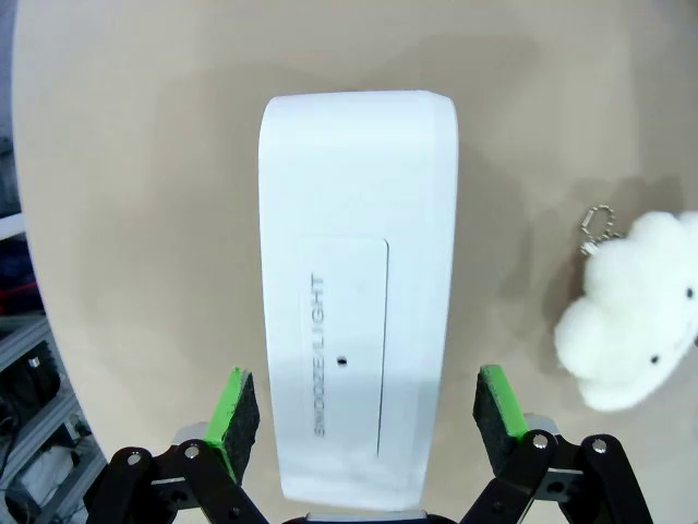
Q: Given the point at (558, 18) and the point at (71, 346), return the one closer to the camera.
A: point at (558, 18)
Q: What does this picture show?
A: A white device labelled SNOOZE/LIGHT sits between the open fingers of a gripper, with a fluffy white plush keychain off to the right.
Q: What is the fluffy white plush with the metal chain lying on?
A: The fluffy white plush is lying on a beige surface.
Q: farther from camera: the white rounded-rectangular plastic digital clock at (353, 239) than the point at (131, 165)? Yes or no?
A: No
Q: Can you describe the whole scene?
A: Seen from above, a beige tabletop holds a white plastic device marked SNOOZE/LIGHT and a fluffy white plush with small dark eyes and a metal chain. Two black gripper fingers with bright green parts reach in from the bottom edge. Metal framing and some dark, cluttered items are visible past the table on the left.
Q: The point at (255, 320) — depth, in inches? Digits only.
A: 6.8
